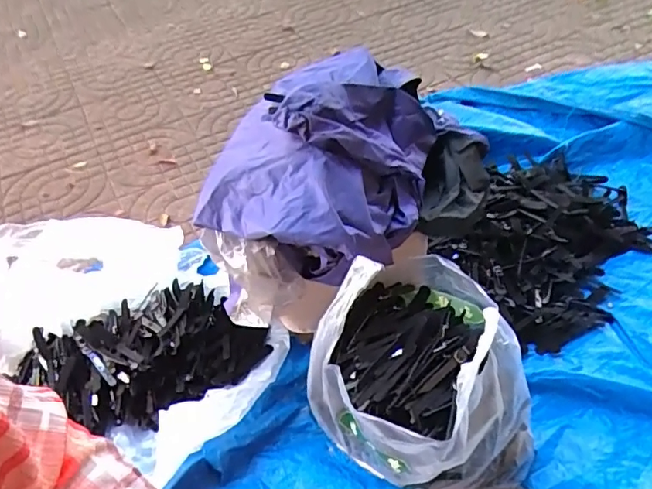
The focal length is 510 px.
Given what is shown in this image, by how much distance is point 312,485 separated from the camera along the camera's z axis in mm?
756

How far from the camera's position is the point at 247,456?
0.779m

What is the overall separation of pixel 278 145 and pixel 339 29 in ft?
4.858

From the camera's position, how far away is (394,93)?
757 millimetres

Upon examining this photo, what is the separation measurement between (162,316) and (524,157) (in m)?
0.917

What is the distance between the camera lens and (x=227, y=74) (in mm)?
1651

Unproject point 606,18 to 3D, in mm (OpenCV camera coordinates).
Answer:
(1101, -884, 2009)

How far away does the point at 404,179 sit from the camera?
0.698 metres

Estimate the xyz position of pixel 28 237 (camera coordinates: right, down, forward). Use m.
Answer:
(-0.594, -0.015, 1.022)

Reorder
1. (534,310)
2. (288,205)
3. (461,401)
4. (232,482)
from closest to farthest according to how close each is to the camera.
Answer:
(461,401), (288,205), (232,482), (534,310)

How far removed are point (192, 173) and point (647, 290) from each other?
1.046 m

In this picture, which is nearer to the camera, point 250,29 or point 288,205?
point 288,205

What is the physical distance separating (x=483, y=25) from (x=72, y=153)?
1531 mm

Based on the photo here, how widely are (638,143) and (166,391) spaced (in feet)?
4.059

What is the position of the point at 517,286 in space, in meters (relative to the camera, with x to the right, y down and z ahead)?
(0.359, 0.079, 0.959)

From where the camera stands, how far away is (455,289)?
2.483ft

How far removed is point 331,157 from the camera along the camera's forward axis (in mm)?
655

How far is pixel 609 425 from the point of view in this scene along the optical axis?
797 millimetres

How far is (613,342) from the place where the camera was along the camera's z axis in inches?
35.77

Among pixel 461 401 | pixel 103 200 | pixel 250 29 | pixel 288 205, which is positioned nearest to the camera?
pixel 461 401

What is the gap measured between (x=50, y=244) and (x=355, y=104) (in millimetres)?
694

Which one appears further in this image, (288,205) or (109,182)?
(109,182)
